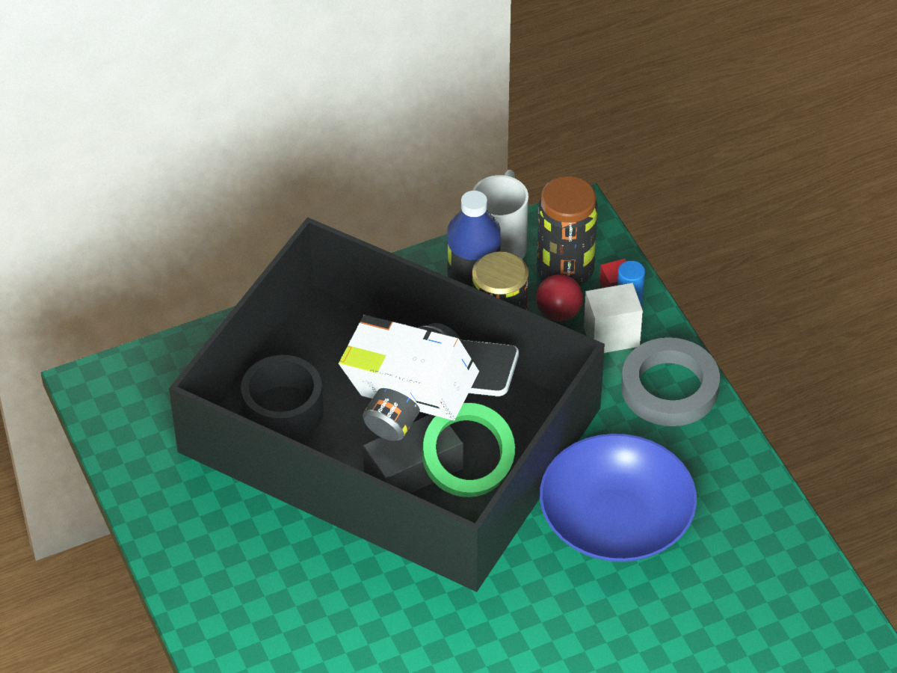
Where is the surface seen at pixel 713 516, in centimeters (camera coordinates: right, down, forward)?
(30.3, 20.6, 302.4)

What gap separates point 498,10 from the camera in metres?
3.47

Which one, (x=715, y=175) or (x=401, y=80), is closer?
(x=401, y=80)

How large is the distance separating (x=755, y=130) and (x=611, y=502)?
1.56 metres

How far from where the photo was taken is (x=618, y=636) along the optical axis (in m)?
2.92

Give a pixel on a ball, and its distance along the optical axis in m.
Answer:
(559, 297), 3.168 m

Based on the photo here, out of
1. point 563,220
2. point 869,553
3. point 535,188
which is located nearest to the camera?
point 563,220

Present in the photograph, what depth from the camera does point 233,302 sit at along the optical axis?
12.044 feet

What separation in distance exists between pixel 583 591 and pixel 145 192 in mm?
864

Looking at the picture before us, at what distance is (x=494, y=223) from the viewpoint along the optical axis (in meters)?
3.13

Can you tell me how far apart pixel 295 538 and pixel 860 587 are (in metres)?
0.64

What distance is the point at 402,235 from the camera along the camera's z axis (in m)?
3.72

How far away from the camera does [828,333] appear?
4.18 metres

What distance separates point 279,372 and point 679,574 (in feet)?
1.75

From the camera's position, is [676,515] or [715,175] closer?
[676,515]

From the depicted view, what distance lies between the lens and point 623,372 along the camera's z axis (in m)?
3.13

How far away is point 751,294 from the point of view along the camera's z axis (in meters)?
4.23

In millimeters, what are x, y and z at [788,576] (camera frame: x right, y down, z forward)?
(382, 269, 2970)
